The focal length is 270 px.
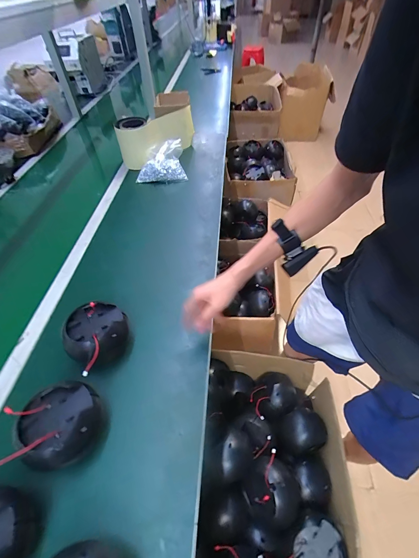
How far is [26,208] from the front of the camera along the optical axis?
1120mm

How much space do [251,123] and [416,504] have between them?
1.997 meters

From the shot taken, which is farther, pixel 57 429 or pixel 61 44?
pixel 61 44

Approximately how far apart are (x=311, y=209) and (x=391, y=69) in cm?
20.6

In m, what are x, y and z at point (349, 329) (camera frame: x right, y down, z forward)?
(0.276, 0.099, 0.522)

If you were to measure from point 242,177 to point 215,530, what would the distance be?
1433 millimetres

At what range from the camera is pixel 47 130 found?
122.7 centimetres

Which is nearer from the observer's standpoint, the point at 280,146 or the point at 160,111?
the point at 160,111

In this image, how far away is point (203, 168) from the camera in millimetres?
1111

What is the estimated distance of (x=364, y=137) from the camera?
0.305 metres

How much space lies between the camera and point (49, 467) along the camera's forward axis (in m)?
0.399

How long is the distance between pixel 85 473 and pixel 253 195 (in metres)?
1.443

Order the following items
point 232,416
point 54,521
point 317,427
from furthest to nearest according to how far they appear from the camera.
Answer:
point 232,416 > point 317,427 > point 54,521

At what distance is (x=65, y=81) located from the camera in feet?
5.096

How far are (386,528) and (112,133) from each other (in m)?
2.336

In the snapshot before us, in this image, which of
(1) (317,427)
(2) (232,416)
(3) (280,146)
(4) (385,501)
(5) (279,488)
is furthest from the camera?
(3) (280,146)

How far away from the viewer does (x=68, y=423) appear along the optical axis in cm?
42.6

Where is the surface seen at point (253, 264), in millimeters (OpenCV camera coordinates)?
(79, -27, 483)

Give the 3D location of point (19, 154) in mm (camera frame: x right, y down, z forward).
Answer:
(-802, -527, 1118)

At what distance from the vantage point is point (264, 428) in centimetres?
71.0

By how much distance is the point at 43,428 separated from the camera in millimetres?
419

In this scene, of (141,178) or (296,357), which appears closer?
(296,357)

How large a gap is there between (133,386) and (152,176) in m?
0.773
